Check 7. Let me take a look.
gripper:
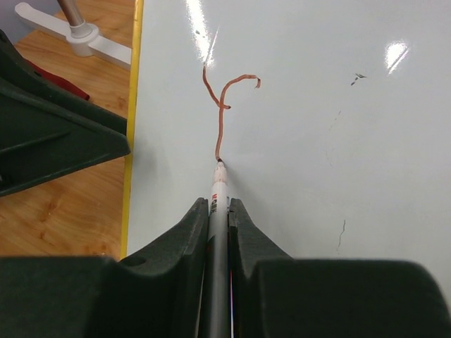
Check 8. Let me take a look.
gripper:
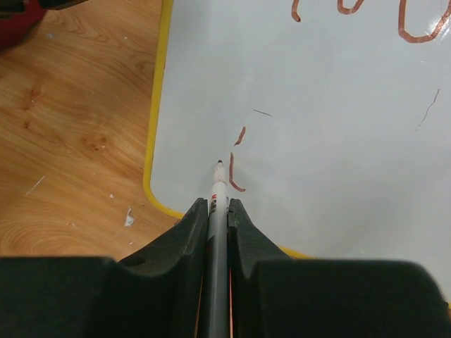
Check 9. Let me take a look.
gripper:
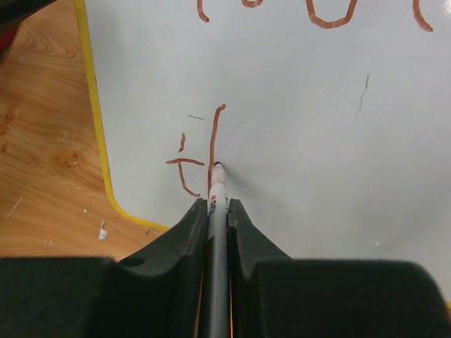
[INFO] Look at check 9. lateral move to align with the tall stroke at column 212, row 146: left: 0.3 in
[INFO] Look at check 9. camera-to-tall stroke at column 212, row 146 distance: 7.4 in
